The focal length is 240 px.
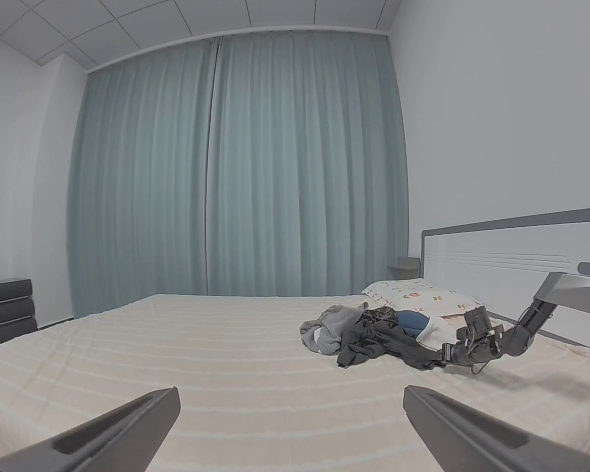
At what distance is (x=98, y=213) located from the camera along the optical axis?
6.564ft

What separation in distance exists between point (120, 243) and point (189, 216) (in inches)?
29.81

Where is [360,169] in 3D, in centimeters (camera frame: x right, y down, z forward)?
(54.1, -55.5, 199.8)

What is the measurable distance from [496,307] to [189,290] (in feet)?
6.817

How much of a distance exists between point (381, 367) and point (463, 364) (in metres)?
0.213

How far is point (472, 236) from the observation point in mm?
1113

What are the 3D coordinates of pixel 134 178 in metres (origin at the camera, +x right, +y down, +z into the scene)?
(-1.459, -0.569, 1.998)

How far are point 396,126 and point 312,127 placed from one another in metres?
0.742

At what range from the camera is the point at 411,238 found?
191.3 centimetres

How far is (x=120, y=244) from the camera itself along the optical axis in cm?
196.3

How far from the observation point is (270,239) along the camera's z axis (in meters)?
1.942

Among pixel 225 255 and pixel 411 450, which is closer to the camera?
pixel 411 450

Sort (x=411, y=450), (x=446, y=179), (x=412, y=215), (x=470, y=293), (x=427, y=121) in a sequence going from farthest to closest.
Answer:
(x=412, y=215), (x=427, y=121), (x=446, y=179), (x=470, y=293), (x=411, y=450)

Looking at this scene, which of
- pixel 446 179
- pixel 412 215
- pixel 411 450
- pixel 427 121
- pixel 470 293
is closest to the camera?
pixel 411 450

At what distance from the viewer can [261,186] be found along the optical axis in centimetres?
197.5

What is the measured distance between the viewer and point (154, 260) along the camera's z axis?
1.935 meters

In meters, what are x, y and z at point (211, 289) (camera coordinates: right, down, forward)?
(-0.694, 0.428, 1.915)

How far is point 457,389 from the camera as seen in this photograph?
418 mm

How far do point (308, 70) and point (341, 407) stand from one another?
249.4 centimetres

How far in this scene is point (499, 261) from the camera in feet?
2.957

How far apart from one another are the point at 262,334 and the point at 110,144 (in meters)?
2.471

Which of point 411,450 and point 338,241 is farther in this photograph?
point 338,241

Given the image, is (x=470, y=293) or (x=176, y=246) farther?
(x=176, y=246)
